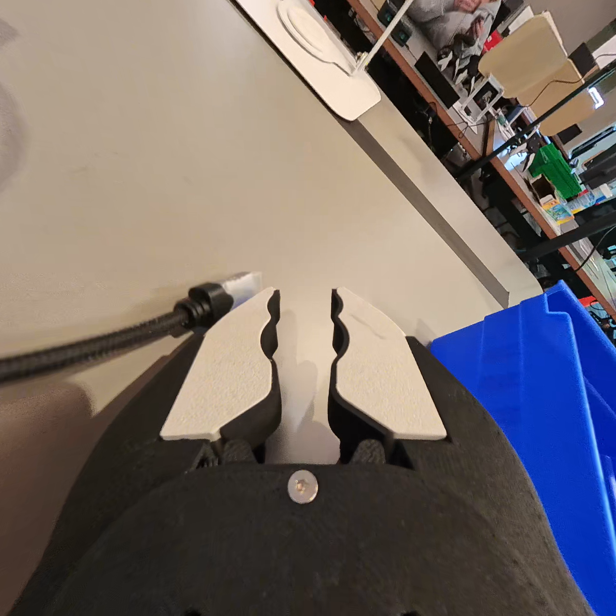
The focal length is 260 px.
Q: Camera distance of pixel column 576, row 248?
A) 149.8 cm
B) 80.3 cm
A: A) 149.8 cm
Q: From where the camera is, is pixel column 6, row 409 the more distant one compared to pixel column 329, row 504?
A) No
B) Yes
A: B) Yes
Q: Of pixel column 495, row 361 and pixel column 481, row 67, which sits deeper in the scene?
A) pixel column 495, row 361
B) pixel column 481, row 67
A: B) pixel column 481, row 67
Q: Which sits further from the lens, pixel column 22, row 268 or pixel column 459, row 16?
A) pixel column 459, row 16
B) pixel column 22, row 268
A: A) pixel column 459, row 16
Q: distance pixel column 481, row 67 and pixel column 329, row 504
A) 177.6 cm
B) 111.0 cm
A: A) 177.6 cm
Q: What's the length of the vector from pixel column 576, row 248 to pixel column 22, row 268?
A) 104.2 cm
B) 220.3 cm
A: B) 220.3 cm
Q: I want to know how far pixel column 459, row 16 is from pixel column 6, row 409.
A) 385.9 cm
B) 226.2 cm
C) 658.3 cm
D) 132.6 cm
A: B) 226.2 cm
